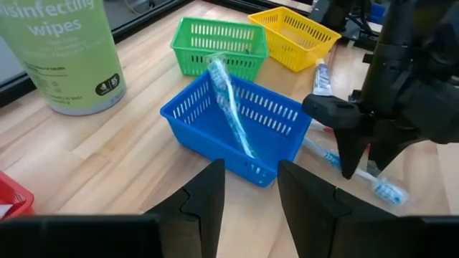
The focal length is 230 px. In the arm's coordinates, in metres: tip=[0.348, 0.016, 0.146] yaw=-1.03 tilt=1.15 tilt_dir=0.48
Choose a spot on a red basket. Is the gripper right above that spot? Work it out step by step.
Red basket: pixel (21, 194)
Where the gripper would land: below the image
Gap right in the image ≈ -0.165 m
Gap up in the image ≈ 0.030 m
Image right, in the arm's axes = (cos(yaw), sin(yaw)) = (cos(-1.03), sin(-1.03)) = (0.515, -0.857)
Image up, in the arm's axes = (-sin(yaw), cos(yaw)) = (0.857, 0.515)
Move = gap right × image right + gap up × image up = -0.165 × (0.515, -0.857) + 0.030 × (0.857, 0.515) = (-0.059, 0.157) m
New position = tip + move = (0.348, 0.016) + (-0.059, 0.157) = (0.289, 0.173) m
Length of the move = √((-0.059)² + 0.157²) = 0.168 m
Lined up (within 0.02 m)? 0.168 ≥ 0.02, so no
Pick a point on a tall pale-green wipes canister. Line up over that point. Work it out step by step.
Tall pale-green wipes canister: pixel (54, 31)
Where the gripper would land: below the image
Gap right in the image ≈ -0.185 m
Gap up in the image ≈ 0.168 m
Image right, in the arm's axes = (cos(yaw), sin(yaw)) = (cos(-1.03), sin(-1.03)) = (0.515, -0.857)
Image up, in the arm's axes = (-sin(yaw), cos(yaw)) = (0.857, 0.515)
Move = gap right × image right + gap up × image up = -0.185 × (0.515, -0.857) + 0.168 × (0.857, 0.515) = (0.049, 0.245) m
New position = tip + move = (0.348, 0.016) + (0.049, 0.245) = (0.397, 0.261) m
Length of the move = √(0.049² + 0.245²) = 0.250 m
Lined up already (within 0.02 m)? 0.250 ≥ 0.02, so no
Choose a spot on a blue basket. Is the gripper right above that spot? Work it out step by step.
Blue basket: pixel (275, 121)
Where the gripper would land: below the image
Gap right in the image ≈ 0.066 m
Gap up in the image ≈ 0.172 m
Image right, in the arm's axes = (cos(yaw), sin(yaw)) = (cos(-1.03), sin(-1.03)) = (0.515, -0.857)
Image up, in the arm's axes = (-sin(yaw), cos(yaw)) = (0.857, 0.515)
Move = gap right × image right + gap up × image up = 0.066 × (0.515, -0.857) + 0.172 × (0.857, 0.515) = (0.181, 0.032) m
New position = tip + move = (0.348, 0.016) + (0.181, 0.032) = (0.529, 0.048) m
Length of the move = √(0.181² + 0.032²) = 0.184 m
Lined up (within 0.02 m)? 0.184 ≥ 0.02, so no
